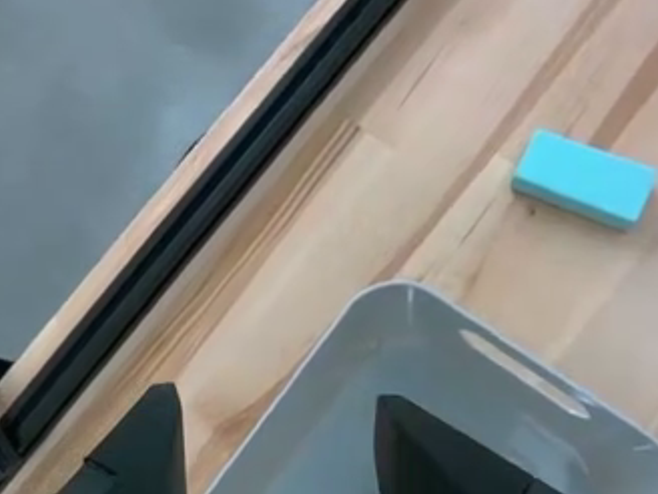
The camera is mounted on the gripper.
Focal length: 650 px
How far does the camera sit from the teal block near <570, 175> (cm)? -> 31.7
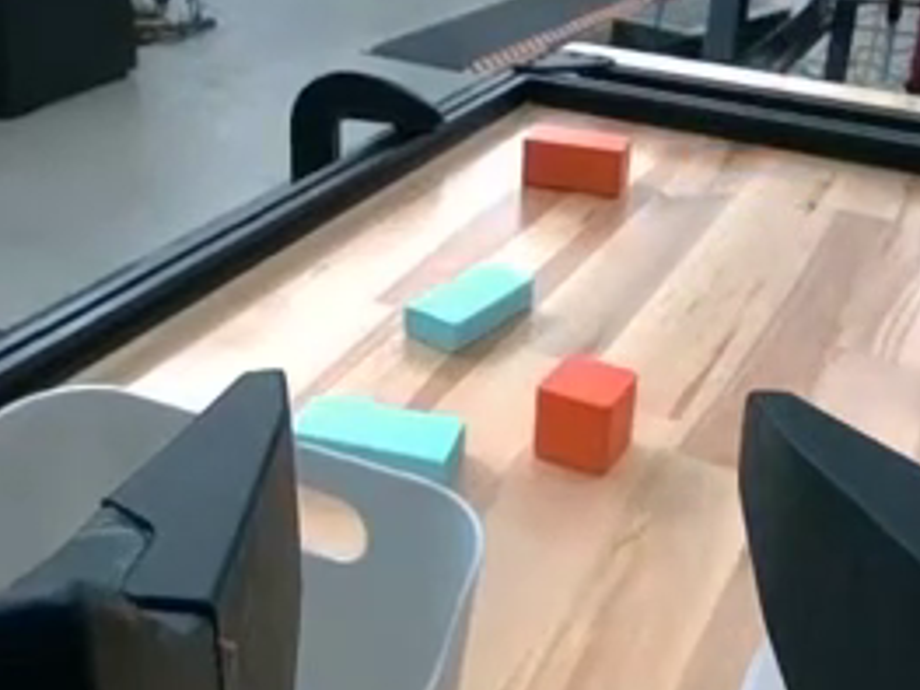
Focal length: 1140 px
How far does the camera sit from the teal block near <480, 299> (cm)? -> 51.2
